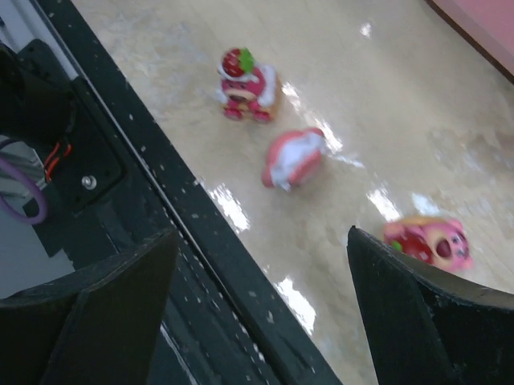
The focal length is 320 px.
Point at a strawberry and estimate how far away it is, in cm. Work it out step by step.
Location: (238, 60)
Opposite edges: (222, 62), (253, 62)
Size in the image = 253 − 222 = 31 px
Real size ≈ 2.2 cm
Depth = focal length × real size ÷ size in the image = 320 × 2.2 ÷ 31 = 22.7 cm
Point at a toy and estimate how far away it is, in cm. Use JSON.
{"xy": [249, 92], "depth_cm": 25.0}
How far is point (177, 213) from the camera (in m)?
0.300
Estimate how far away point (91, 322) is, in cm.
7.7
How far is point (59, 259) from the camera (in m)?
0.312
